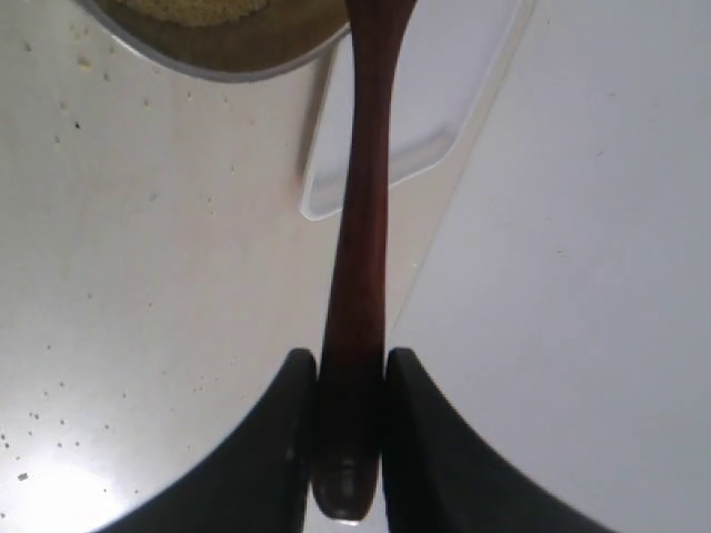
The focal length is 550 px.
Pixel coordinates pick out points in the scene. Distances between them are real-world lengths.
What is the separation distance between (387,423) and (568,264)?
0.46 metres

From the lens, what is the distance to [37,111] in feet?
0.63

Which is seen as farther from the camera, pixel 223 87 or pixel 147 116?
pixel 223 87

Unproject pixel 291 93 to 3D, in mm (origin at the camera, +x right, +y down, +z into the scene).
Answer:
(-32, -78, 288)

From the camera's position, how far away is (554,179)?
497 mm

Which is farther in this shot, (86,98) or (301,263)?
(301,263)

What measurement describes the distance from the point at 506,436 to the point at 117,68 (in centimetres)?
61.3

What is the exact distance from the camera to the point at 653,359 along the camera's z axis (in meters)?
0.49

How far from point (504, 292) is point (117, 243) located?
0.43 m

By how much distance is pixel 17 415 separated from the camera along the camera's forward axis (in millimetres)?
278

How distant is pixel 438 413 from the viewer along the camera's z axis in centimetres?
8.9

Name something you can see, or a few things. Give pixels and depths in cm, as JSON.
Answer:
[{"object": "wooden spoon", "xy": [361, 200], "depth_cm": 11.3}, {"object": "white tray", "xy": [446, 79], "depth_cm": 41.0}, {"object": "steel bowl", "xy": [232, 56], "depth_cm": 16.4}]

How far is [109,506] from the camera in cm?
42.0

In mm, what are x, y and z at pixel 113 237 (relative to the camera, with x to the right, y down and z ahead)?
(-110, -3, 254)

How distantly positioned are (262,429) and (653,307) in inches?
18.56

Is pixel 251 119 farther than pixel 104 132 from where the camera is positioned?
Yes

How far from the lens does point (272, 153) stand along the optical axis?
0.31 m

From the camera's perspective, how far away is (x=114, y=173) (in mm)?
233
